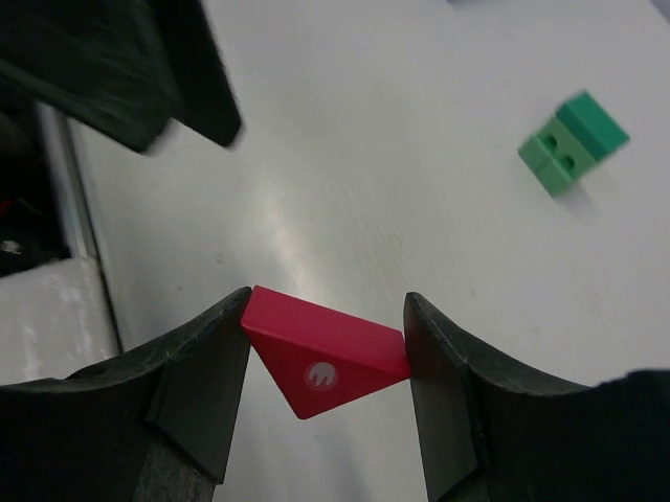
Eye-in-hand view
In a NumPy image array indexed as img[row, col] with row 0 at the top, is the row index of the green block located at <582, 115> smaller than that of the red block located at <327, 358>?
yes
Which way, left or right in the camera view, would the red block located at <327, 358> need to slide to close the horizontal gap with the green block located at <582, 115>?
right
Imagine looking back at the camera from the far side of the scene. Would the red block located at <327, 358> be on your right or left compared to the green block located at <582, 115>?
right
